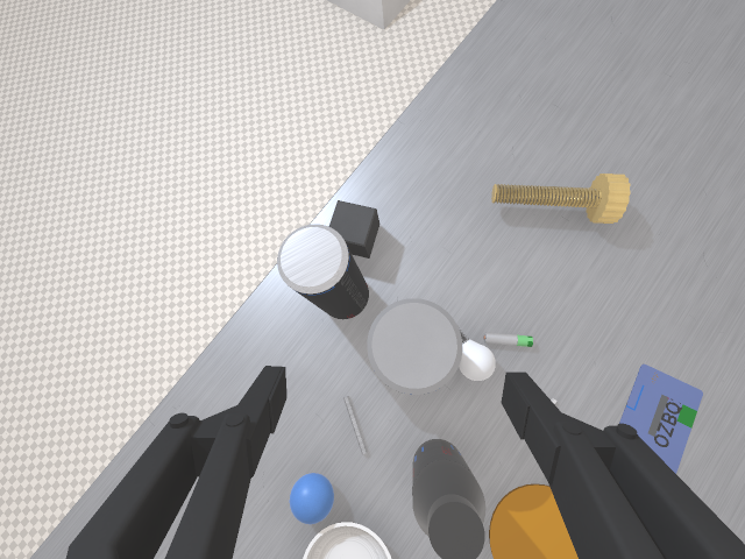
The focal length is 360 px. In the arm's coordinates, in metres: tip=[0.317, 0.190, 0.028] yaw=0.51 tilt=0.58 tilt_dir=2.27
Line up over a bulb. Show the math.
Bulb: pixel (476, 360)
Going straight down, the gripper lands at: (403, 379)
Offset right in the picture ≈ 0.063 m
Offset up in the picture ≈ 0.018 m
Picture right, in the arm's axes = (cos(yaw), sin(yaw)) = (cos(0.51), sin(0.51)) = (0.873, 0.488)
Picture up, in the arm's axes = (-sin(yaw), cos(yaw)) = (-0.488, 0.873)
Move = offset right × picture right + offset up × picture up = 0.063 × (0.873, 0.488) + 0.018 × (-0.488, 0.873) = (0.046, 0.046) m
New position = tip + move = (0.317, 0.190) + (0.046, 0.046) = (0.363, 0.236) m
Length of the move = √(0.046² + 0.046²) = 0.065 m
Lined up before the move (within 0.02 m)? 0.065 ≥ 0.02, so no
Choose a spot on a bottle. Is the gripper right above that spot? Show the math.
Bottle: pixel (447, 501)
Going straight down, the gripper lands at: (403, 379)
Offset right in the picture ≈ 0.025 m
Offset up in the picture ≈ -0.064 m
Picture right, in the arm's axes = (cos(yaw), sin(yaw)) = (cos(0.51), sin(0.51)) = (0.873, 0.488)
Picture up, in the arm's axes = (-sin(yaw), cos(yaw)) = (-0.488, 0.873)
Move = offset right × picture right + offset up × picture up = 0.025 × (0.873, 0.488) + (-0.064) × (-0.488, 0.873) = (0.053, -0.044) m
New position = tip + move = (0.317, 0.190) + (0.053, -0.044) = (0.370, 0.146) m
Length of the move = √(0.053² + (-0.044)²) = 0.069 m
Lined up (within 0.02 m)? 0.069 ≥ 0.02, so no
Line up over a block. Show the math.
Block: pixel (356, 226)
Going straight down, the gripper lands at: (403, 379)
Offset right in the picture ≈ -0.049 m
Offset up in the picture ≈ 0.146 m
Picture right, in the arm's axes = (cos(yaw), sin(yaw)) = (cos(0.51), sin(0.51)) = (0.873, 0.488)
Picture up, in the arm's axes = (-sin(yaw), cos(yaw)) = (-0.488, 0.873)
Move = offset right × picture right + offset up × picture up = -0.049 × (0.873, 0.488) + 0.146 × (-0.488, 0.873) = (-0.114, 0.104) m
New position = tip + move = (0.317, 0.190) + (-0.114, 0.104) = (0.203, 0.294) m
Length of the move = √((-0.114)² + 0.104²) = 0.154 m
Lined up before the move (within 0.02 m)? 0.154 ≥ 0.02, so no
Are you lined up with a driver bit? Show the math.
Driver bit: pixel (355, 425)
Going straight down, the gripper lands at: (403, 379)
Offset right in the picture ≈ -0.049 m
Offset up in the picture ≈ -0.045 m
Picture right, in the arm's axes = (cos(yaw), sin(yaw)) = (cos(0.51), sin(0.51)) = (0.873, 0.488)
Picture up, in the arm's axes = (-sin(yaw), cos(yaw)) = (-0.488, 0.873)
Move = offset right × picture right + offset up × picture up = -0.049 × (0.873, 0.488) + (-0.045) × (-0.488, 0.873) = (-0.021, -0.063) m
New position = tip + move = (0.317, 0.190) + (-0.021, -0.063) = (0.296, 0.127) m
Length of the move = √((-0.021)² + (-0.063)²) = 0.066 m
Lined up (within 0.02 m)? 0.066 ≥ 0.02, so no
